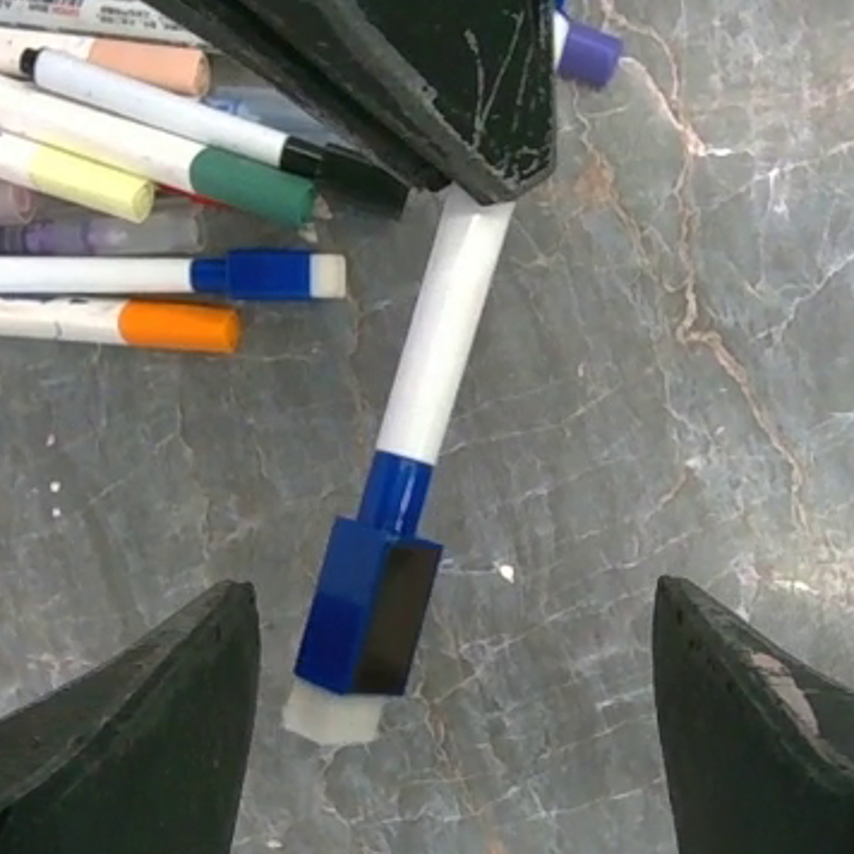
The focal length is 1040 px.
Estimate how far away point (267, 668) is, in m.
0.30
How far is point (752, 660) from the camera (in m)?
0.11
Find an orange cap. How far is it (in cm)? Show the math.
Pixel: (154, 322)
Opposite edges: (118, 322), (238, 331)
Size in pixels = √((238 - 118)² + (331 - 322)²) = 120 px
Actual size ≈ 3.3 cm
Distance = focal length · actual size / size in pixels = 1040 · 3.3 / 120 = 28.6 cm
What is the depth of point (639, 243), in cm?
27.2
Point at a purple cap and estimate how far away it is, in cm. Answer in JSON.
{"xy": [586, 63], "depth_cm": 26.4}
